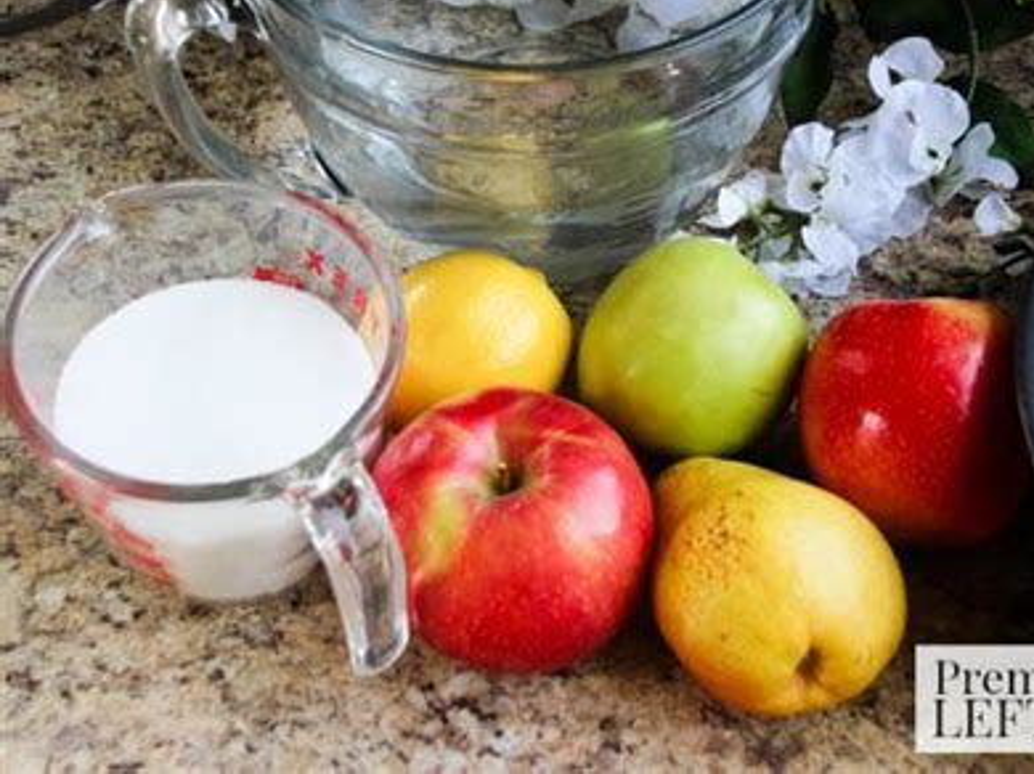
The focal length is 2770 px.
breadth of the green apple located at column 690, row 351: 71 millimetres
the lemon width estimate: 52 millimetres
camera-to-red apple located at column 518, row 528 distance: 800 millimetres
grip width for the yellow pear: 67 millimetres
